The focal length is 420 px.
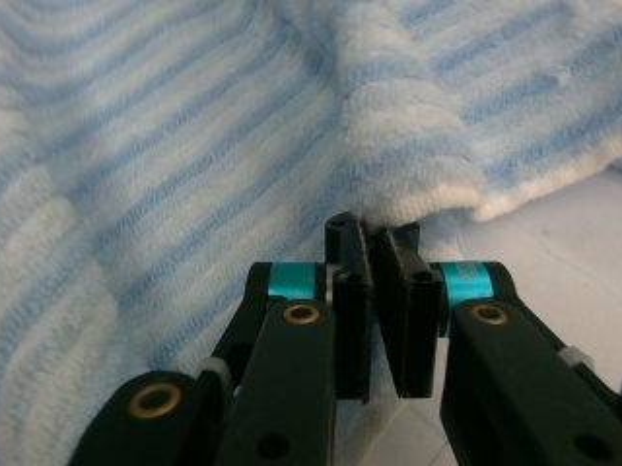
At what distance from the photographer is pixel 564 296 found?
11.0 cm

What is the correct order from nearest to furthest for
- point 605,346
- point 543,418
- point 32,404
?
point 543,418 → point 32,404 → point 605,346

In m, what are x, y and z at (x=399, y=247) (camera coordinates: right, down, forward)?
(0.018, 0.003, 0.083)

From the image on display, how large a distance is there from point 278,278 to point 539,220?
0.084m

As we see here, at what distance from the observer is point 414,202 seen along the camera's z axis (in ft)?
0.297

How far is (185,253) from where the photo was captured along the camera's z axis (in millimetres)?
102

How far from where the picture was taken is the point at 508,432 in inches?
1.98

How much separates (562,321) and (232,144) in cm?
10.2

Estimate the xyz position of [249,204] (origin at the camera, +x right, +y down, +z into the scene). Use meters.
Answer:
(-0.016, -0.007, 0.110)

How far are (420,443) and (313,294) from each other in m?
0.045

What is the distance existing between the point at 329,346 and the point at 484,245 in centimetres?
5.4

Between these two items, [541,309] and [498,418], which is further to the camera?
[541,309]

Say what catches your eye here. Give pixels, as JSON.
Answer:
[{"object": "towel", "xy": [154, 146]}]

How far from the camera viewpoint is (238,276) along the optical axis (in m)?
0.100

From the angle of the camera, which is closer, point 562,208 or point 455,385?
point 455,385

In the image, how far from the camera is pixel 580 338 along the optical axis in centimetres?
10.5

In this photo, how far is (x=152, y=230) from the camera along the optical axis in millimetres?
105

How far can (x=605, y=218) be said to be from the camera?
0.121 meters
